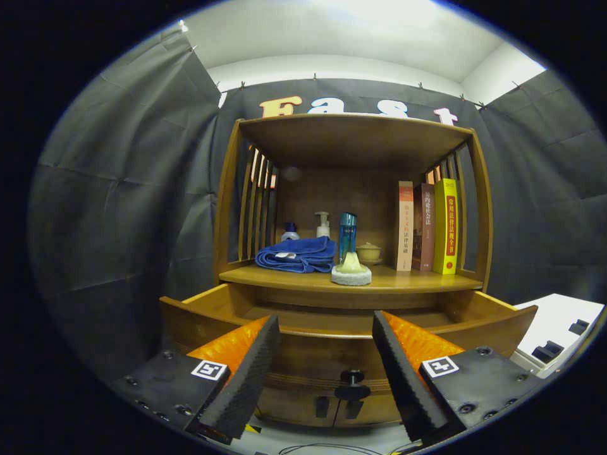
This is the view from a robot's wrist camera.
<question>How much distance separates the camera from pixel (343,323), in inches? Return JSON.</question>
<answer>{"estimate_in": 16.3}</answer>
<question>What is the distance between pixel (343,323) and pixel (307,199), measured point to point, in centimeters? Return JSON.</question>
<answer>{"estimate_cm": 51.9}</answer>
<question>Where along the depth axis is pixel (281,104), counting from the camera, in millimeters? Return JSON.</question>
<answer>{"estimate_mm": 1250}</answer>
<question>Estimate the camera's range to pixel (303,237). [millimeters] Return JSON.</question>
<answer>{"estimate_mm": 763}</answer>
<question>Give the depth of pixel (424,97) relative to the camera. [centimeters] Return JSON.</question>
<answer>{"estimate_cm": 112.5}</answer>
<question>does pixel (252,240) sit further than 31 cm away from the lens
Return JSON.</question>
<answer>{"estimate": true}</answer>
